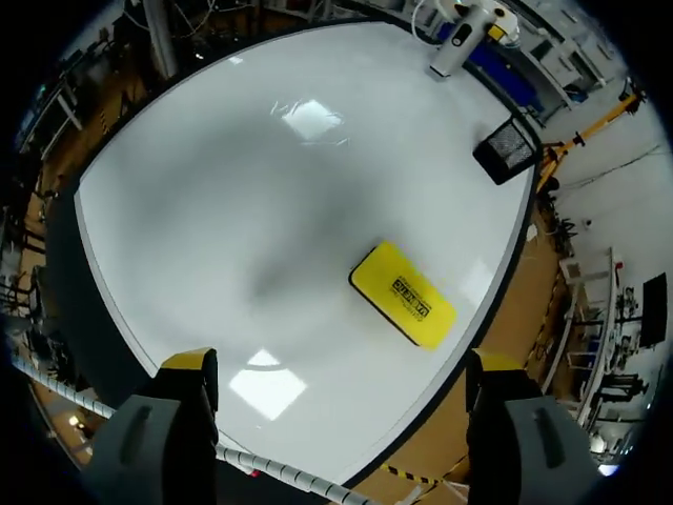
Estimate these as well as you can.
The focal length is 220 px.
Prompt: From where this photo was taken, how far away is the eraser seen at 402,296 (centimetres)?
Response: 18.8 cm

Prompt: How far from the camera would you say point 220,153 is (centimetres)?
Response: 20.3 cm

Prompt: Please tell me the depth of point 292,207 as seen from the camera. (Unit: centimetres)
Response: 20.8 cm

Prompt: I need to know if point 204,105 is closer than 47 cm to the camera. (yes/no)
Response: yes

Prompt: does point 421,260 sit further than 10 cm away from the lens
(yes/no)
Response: yes

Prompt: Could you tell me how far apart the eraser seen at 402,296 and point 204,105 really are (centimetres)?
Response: 34.7 cm

